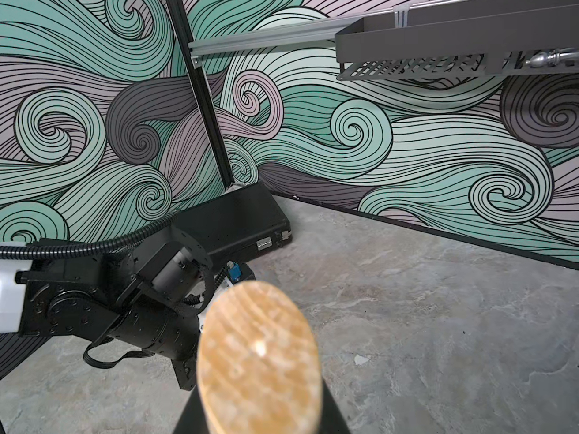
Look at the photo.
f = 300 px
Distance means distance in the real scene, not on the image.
<question>how far is it the spot at (357, 312) to the spot at (355, 115)</question>
<answer>roughly 15.0 inches</answer>
<question>From the camera's point of view, is the spot at (532, 60) or the spot at (571, 137) farther away?</question>
<answer>the spot at (571, 137)</answer>
<question>Give the depth of the spot at (517, 194) relative to the camera.</question>
<answer>roughly 22.9 inches</answer>
<question>Give me the depth of the spot at (355, 115).</question>
<answer>roughly 26.0 inches</answer>
<question>Looking at this photo, what's the depth of the spot at (377, 148)?</question>
<answer>roughly 26.6 inches</answer>
<question>Give me the depth of the spot at (357, 312).</question>
<answer>roughly 21.6 inches</answer>
